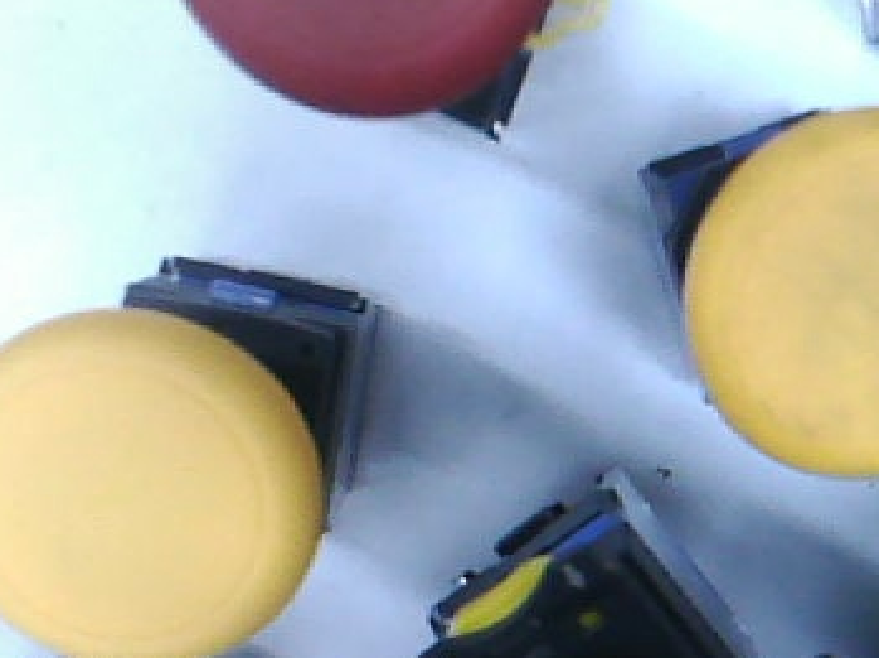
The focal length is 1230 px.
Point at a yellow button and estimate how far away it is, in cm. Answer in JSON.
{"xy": [872, 263], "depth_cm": 12.6}
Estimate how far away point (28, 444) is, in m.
0.12
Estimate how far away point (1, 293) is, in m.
0.19
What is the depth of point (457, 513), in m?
0.21
